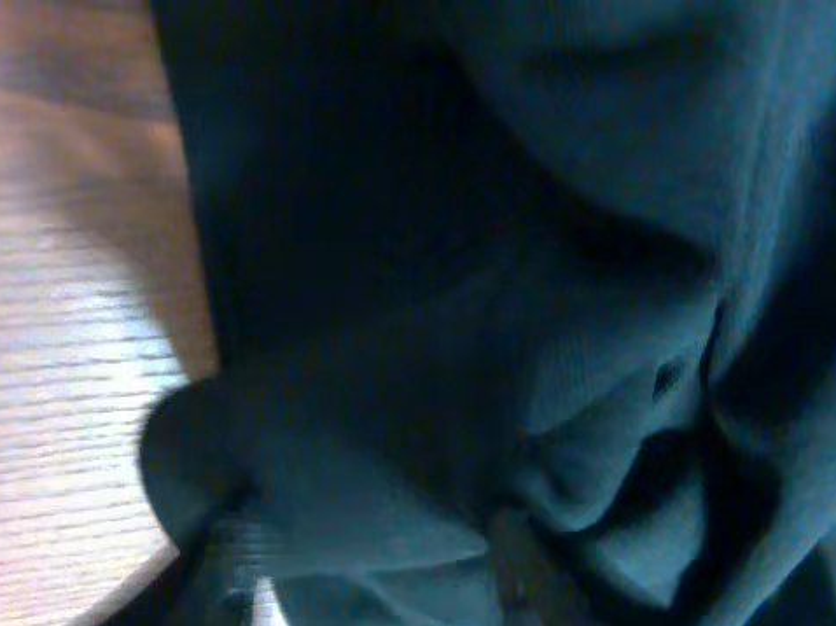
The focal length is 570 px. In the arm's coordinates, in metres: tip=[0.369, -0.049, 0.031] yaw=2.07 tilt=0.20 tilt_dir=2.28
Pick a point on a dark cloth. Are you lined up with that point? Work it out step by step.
Dark cloth: pixel (565, 210)
Spot straight below the gripper: (345, 414)
Gap right in the picture: about 0.047 m
Gap up in the picture: about 0.043 m
Picture right, in the arm's axes = (cos(yaw), sin(yaw)) = (cos(2.07), sin(2.07)) = (-0.479, 0.878)
Picture up, in the arm's axes = (-sin(yaw), cos(yaw)) = (-0.878, -0.479)
Move = gap right * picture right + gap up * picture up = 0.047 * (-0.479, 0.878) + 0.043 * (-0.878, -0.479) = (-0.060, 0.021) m
Goal = tip + move = (0.369, -0.049) + (-0.060, 0.021) = (0.309, -0.028) m
Length of the move = sqrt((-0.060)^2 + 0.021^2) = 0.064 m
Lined up (within 0.02 m)? 0.064 >= 0.02, so no
